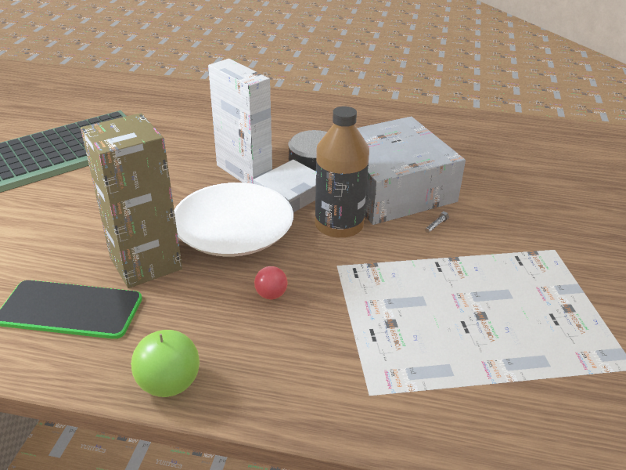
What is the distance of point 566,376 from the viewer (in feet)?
2.279

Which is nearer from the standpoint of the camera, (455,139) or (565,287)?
(565,287)

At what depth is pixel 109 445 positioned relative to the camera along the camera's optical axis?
167.9cm

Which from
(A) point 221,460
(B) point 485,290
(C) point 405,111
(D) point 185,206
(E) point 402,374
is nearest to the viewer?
(E) point 402,374

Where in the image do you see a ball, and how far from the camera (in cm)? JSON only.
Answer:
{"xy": [271, 283], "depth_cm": 75.8}

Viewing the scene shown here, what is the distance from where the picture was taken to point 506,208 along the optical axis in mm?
944

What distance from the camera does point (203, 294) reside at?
31.02 inches

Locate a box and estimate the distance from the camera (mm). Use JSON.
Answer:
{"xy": [291, 183], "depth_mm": 939}

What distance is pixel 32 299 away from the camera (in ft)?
2.509

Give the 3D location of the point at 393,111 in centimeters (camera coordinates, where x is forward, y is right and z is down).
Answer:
(118.6, 14.7, -22.6)

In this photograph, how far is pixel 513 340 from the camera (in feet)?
2.413

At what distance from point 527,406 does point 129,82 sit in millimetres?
963

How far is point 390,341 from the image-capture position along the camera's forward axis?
28.77 inches

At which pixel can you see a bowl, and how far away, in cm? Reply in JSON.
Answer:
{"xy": [232, 218], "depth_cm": 90.7}

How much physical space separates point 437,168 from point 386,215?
9.6 centimetres

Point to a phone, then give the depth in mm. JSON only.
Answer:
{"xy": [70, 309], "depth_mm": 753}

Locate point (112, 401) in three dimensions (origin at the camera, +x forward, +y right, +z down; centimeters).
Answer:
(66.0, -20.5, 17.0)

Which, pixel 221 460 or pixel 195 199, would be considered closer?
pixel 195 199

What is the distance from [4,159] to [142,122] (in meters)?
0.392

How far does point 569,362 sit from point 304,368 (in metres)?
0.291

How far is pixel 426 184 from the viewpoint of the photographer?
90.6 centimetres
